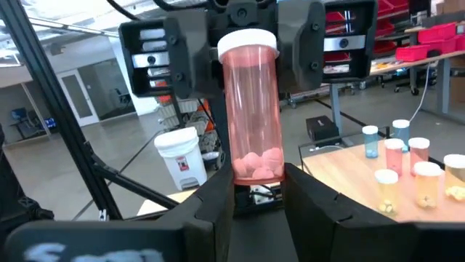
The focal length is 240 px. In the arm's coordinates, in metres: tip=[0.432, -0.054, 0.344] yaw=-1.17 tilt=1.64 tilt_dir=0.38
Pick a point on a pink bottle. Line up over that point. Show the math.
Pink bottle: pixel (251, 109)
Where the gripper would land: (256, 172)
Error right in the picture ≈ 0.004 m
Error up in the picture ≈ 0.003 m
Picture right, in the arm's axes = (cos(yaw), sin(yaw)) = (cos(-1.17), sin(-1.17)) = (0.390, -0.921)
Picture up, in the arm's axes = (-sin(yaw), cos(yaw)) = (0.921, 0.390)
Move = error right × picture right + error up × picture up = 0.004 × (0.390, -0.921) + 0.003 × (0.921, 0.390) = (0.004, -0.003) m
Target = tip + move = (0.432, -0.054) + (0.004, -0.003) = (0.436, -0.057) m
Distance to move = √(0.004² + (-0.003)²) = 0.005 m
Lined up to begin with (within 0.02 m)? 0.005 < 0.02, so yes
